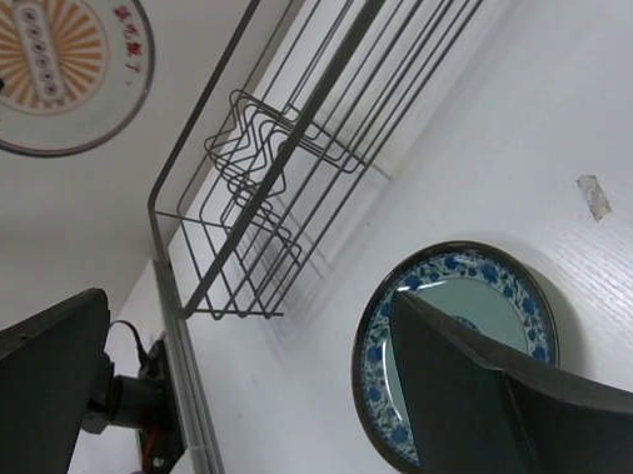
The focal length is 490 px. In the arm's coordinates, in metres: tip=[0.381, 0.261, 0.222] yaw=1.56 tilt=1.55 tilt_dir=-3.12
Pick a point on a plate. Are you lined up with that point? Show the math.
Plate: at (470, 280)
Spot straight below the gripper: (577, 424)
Gap right in the image ≈ -0.028 m
Gap up in the image ≈ 0.096 m
Image right, in the arm's axes = (cos(yaw), sin(yaw)) = (cos(1.56), sin(1.56)) = (0.011, 1.000)
Image up, in the arm's axes = (-sin(yaw), cos(yaw)) = (-1.000, 0.011)
Move = gap right × image right + gap up × image up = -0.028 × (0.011, 1.000) + 0.096 × (-1.000, 0.011) = (-0.096, -0.027) m
Target = tip + move = (0.381, 0.261) + (-0.096, -0.027) = (0.285, 0.234) m
Length of the move = √((-0.096)² + (-0.027)²) = 0.100 m
Lined up (within 0.02 m)? 0.100 ≥ 0.02, so no
